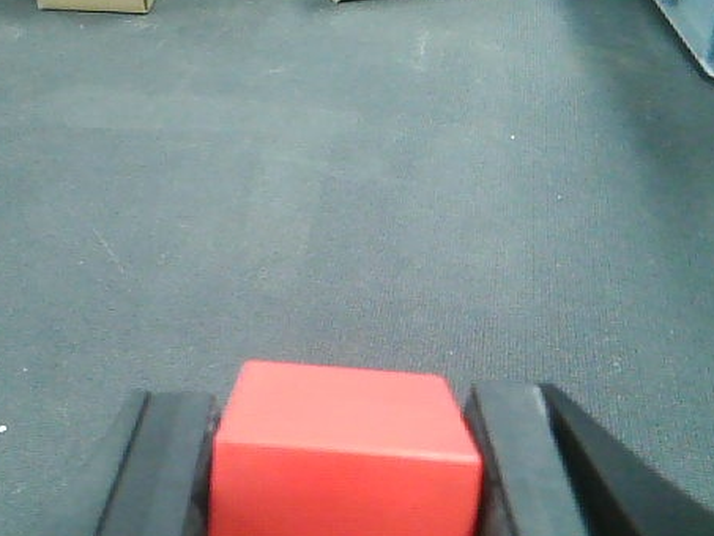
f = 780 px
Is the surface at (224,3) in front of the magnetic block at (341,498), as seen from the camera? no
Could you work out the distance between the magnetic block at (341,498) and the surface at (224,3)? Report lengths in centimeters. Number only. 79.3
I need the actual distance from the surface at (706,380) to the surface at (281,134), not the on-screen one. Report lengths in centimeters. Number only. 35.0
